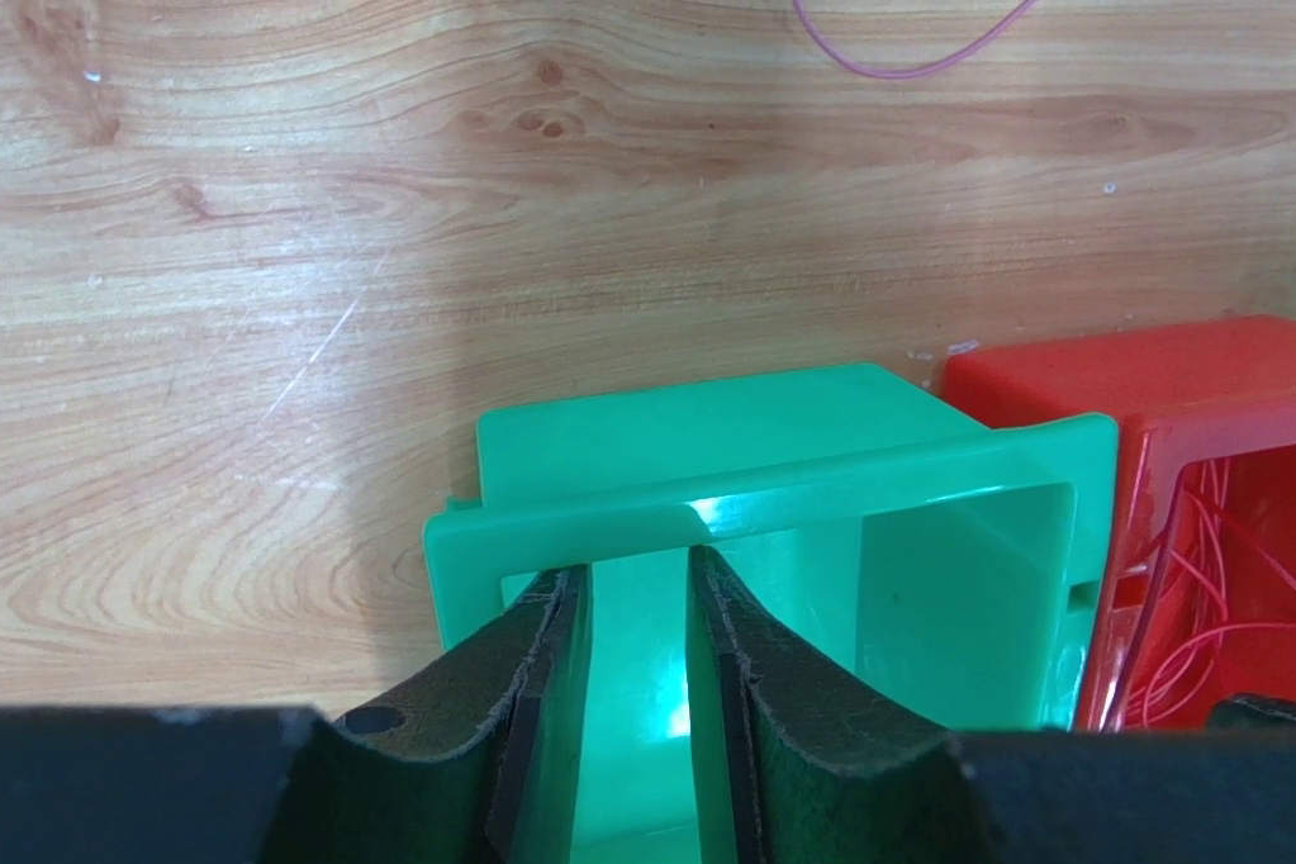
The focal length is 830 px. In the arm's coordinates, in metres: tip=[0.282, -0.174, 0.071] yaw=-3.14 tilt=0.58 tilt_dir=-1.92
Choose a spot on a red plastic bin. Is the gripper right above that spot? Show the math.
Red plastic bin: at (1275, 409)
Spot straight below the gripper: (585, 457)
Error right in the picture ≈ 0.114 m
Error up in the picture ≈ 0.029 m
Picture right, in the arm's axes = (cos(yaw), sin(yaw)) = (cos(-3.14), sin(-3.14)) = (-1.000, -0.002)
Picture up, in the arm's axes = (-sin(yaw), cos(yaw)) = (0.002, -1.000)
Move = error right × picture right + error up × picture up = 0.114 × (-1.000, -0.002) + 0.029 × (0.002, -1.000) = (-0.114, -0.029) m
New position = tip + move = (0.282, -0.174) + (-0.114, -0.029) = (0.168, -0.203) m
Length of the move = √((-0.114)² + (-0.029)²) = 0.118 m
Lined up (within 0.02 m)? 0.118 ≥ 0.02, so no
